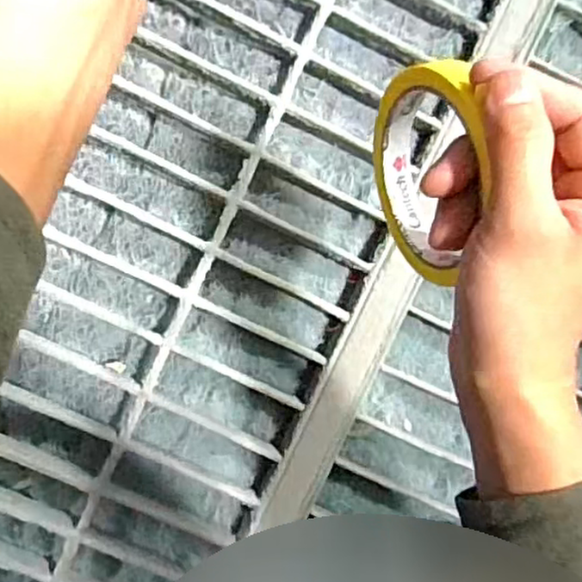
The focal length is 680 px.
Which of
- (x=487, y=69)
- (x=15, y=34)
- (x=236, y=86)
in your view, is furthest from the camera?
(x=236, y=86)

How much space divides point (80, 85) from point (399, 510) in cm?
44.3

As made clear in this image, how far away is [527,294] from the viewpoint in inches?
9.72

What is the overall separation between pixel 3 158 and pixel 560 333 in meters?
0.198

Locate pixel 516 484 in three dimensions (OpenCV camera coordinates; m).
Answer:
(0.089, 0.077, 0.269)

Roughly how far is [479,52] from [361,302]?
20.5 cm

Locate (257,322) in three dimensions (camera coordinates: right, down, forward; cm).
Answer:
(-2.6, 2.5, 52.2)

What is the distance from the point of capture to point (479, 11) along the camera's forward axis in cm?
53.5

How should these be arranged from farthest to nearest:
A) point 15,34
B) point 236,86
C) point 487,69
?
point 236,86, point 487,69, point 15,34

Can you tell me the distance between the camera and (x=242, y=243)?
0.524m

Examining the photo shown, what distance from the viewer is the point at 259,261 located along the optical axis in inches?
20.71

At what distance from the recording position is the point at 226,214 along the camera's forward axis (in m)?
0.501

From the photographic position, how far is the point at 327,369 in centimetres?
51.3

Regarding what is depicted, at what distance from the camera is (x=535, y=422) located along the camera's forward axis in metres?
0.259

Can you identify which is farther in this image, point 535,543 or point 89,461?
point 89,461

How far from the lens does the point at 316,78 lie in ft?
1.719

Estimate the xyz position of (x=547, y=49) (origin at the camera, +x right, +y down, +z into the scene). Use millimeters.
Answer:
(194, -182, 540)

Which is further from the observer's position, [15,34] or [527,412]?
[527,412]

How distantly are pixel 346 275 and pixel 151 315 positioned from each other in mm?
155

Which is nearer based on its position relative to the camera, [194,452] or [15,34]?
[15,34]

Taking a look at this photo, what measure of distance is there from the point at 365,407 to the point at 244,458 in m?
0.101

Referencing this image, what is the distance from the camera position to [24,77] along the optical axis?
0.173 m

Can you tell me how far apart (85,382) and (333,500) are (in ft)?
0.711
